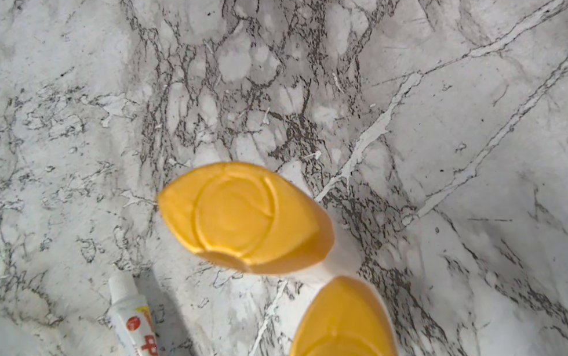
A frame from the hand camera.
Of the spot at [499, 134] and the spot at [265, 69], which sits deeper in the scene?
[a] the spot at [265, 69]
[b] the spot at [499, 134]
a

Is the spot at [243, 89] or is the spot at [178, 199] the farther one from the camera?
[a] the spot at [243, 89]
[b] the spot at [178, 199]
a

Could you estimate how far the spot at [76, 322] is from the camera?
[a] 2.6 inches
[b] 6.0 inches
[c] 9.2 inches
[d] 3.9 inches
c

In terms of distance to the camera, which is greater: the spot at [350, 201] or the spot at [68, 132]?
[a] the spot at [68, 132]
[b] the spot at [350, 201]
a

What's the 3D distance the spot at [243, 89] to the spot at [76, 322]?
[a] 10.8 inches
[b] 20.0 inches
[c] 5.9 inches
c

